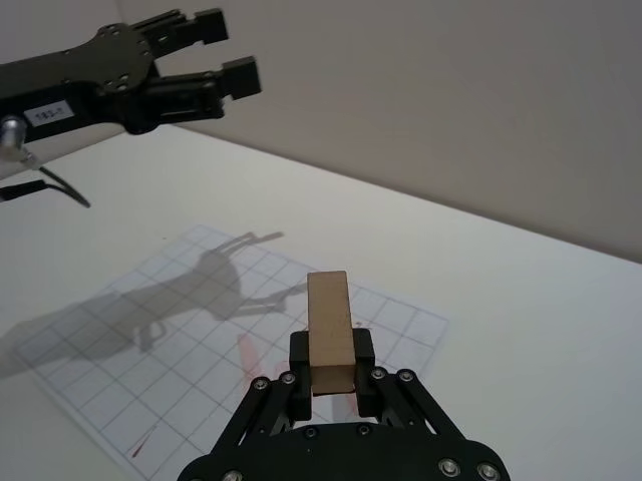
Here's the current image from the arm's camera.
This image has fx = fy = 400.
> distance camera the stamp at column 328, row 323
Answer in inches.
About 6.5 in
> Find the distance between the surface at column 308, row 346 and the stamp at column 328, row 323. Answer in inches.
About 0.5 in
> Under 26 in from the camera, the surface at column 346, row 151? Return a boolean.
True
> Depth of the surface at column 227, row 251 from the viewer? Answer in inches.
About 15.6 in
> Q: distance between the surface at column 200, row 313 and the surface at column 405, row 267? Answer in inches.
About 7.2 in
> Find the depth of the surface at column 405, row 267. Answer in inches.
About 14.0 in
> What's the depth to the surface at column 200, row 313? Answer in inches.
About 13.2 in
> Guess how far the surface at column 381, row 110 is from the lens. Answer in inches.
About 16.4 in
